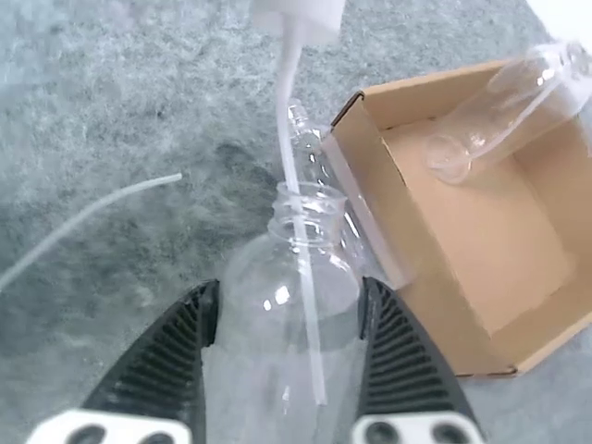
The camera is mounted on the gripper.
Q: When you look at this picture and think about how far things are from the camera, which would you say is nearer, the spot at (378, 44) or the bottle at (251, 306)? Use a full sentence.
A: In the comparison between the spot at (378, 44) and the bottle at (251, 306), the closer to the camera is the bottle at (251, 306).
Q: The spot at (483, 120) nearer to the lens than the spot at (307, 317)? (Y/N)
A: N.
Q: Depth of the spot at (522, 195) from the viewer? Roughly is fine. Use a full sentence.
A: The distance between the lens and the spot at (522, 195) is 31 cm.
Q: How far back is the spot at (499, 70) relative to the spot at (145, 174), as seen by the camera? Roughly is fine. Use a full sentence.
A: The extra depth of the spot at (499, 70) over the spot at (145, 174) is 4 cm.
